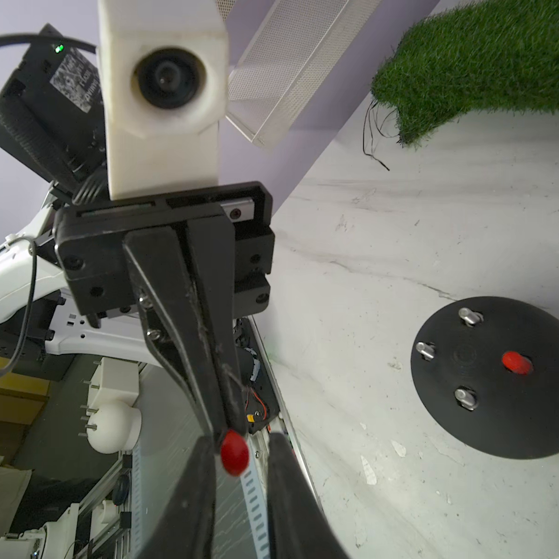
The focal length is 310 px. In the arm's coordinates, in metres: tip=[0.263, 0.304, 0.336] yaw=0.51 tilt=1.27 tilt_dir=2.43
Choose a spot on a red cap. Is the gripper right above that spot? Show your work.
Red cap: at (516, 363)
Where the gripper would land: (237, 451)
Offset right in the picture ≈ 0.056 m
Offset up in the picture ≈ 0.066 m
Picture right, in the arm's axes = (cos(yaw), sin(yaw)) = (cos(0.51), sin(0.51)) = (0.873, 0.488)
Picture up, in the arm's axes = (-sin(yaw), cos(yaw)) = (-0.488, 0.873)
Move = offset right · picture right + offset up · picture up = 0.056 · (0.873, 0.488) + 0.066 · (-0.488, 0.873) = (0.017, 0.085) m
Target = tip + move = (0.263, 0.304) + (0.017, 0.085) = (0.280, 0.389) m
Distance to move = √(0.017² + 0.085²) = 0.087 m
Lined up (within 0.02 m)? 0.087 ≥ 0.02, so no
